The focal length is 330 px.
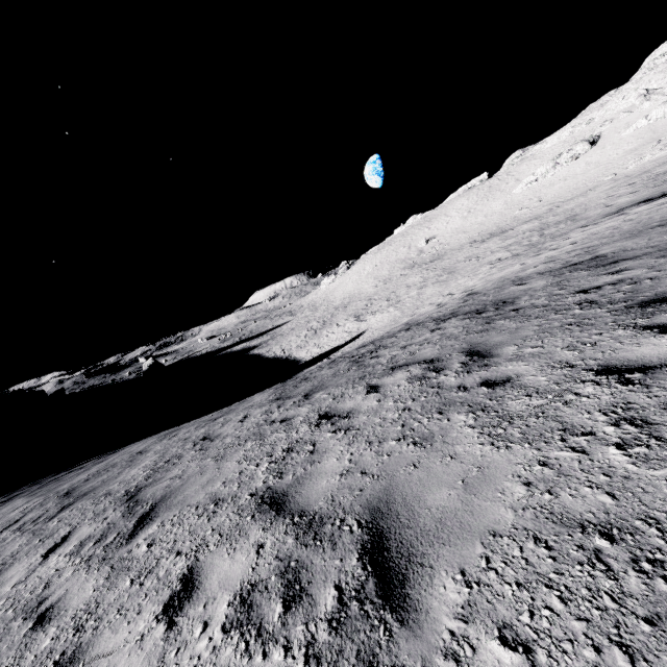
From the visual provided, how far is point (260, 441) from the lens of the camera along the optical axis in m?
6.25

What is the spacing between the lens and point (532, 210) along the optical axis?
167 feet

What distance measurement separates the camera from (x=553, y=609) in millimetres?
1718

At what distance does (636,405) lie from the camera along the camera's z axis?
2.89 meters

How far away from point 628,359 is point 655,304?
5.75 feet

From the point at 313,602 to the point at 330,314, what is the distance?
59.5 meters

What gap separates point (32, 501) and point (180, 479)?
7125 mm

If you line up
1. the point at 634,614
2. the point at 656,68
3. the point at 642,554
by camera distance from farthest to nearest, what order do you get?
the point at 656,68
the point at 642,554
the point at 634,614

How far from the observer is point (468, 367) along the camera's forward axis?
531 centimetres

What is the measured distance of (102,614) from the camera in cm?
322

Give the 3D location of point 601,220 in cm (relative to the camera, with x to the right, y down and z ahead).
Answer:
(1662, -700, 2066)

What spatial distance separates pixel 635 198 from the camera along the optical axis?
79.1 ft

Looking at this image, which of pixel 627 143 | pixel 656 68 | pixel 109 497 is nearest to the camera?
pixel 109 497

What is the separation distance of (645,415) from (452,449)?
1583 millimetres

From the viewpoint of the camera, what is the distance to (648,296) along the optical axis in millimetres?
5016

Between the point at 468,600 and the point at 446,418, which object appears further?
the point at 446,418

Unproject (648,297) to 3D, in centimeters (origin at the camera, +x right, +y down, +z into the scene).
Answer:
(471, -54, 498)

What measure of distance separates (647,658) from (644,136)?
63.8m

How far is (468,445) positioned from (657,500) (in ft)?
4.77

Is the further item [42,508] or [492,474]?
[42,508]

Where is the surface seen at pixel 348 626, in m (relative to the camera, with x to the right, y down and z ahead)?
(0.09, 1.83, 2.08)

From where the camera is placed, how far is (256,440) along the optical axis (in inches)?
252

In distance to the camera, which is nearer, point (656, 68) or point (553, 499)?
point (553, 499)
